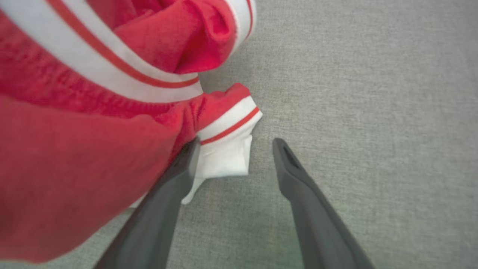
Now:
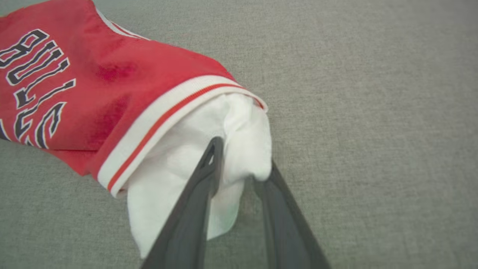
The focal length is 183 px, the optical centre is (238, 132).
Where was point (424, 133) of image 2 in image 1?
out of view
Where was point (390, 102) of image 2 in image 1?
out of view
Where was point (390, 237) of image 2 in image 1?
out of view
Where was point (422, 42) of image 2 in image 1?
out of view
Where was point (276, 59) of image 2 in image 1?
[411, 117]
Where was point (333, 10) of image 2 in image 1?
out of view
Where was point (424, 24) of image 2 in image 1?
out of view
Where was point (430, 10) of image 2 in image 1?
out of view
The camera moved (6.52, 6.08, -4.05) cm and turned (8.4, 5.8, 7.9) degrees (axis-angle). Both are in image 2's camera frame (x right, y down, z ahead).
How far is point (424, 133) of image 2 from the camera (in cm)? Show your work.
In image 1: out of view, so can't triangulate
Estimated depth ≈ 12.8 cm
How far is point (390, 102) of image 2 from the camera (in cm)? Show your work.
In image 1: out of view, so can't triangulate
Estimated depth ≈ 14.0 cm
